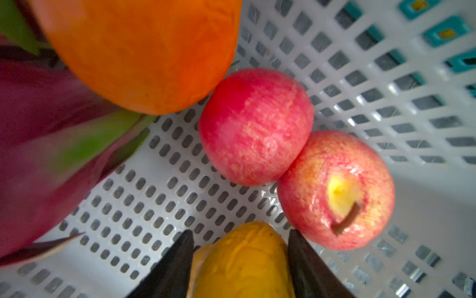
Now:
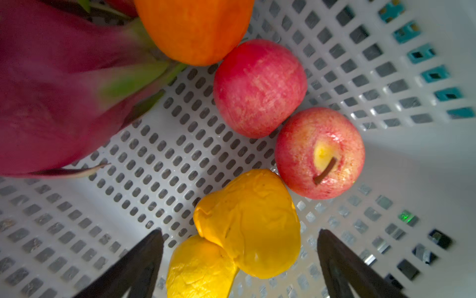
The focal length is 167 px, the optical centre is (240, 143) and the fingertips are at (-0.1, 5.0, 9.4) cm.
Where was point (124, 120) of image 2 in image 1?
[101, 173]
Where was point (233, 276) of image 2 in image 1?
out of view
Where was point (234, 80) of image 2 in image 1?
[220, 134]
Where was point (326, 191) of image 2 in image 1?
[351, 241]
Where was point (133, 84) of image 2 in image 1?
[99, 143]
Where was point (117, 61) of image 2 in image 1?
[78, 114]
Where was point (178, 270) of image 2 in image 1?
out of view
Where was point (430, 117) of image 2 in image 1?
out of view
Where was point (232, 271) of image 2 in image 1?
out of view
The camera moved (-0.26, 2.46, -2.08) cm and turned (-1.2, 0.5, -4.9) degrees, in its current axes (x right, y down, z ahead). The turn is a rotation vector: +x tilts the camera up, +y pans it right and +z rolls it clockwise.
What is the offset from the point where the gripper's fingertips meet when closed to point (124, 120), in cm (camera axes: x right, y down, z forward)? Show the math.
In image 1: (101, 173)
Lens distortion: small
With the camera's turn undone = (101, 173) rotated by (1.2, -0.5, 4.9) degrees = (97, 158)
Shift in y = 158 - 120 = 38 px
Pixels from centre = 158 - 143 = 15 px
Depth = (focal length * move down - pixels from centre * move ahead) / shift = (167 * 2.46 - 15 * (-2.08)) / 38 = (410.82 - (-31.2)) / 38 = 442.02 / 38 = 11.6 cm
Right of the camera = (x - centre x) * depth / focal length = (124 - 240) * 11.6 / 167 = -8.1 cm
Down from the camera = (y - centre y) * depth / focal length = (120 - 143) * 11.6 / 167 = -1.6 cm
Offset = (right, down, depth) - fingertips = (-8.1, -1.6, 11.6) - (-0.1, 5.0, 9.4) = (-8.0, -6.6, 2.2) cm
Between the fingers? no
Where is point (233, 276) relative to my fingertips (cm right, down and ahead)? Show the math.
In image 1: out of view, so can't triangulate
Estimated depth ≈ 12.7 cm
Right of the camera ≈ -0.5 cm
Down from the camera ≈ 9.4 cm
Offset = (right, down, depth) - fingertips = (-0.5, 9.4, 12.7) - (-0.1, 5.0, 9.4) = (-0.4, 4.4, 3.3) cm
Between the fingers? no
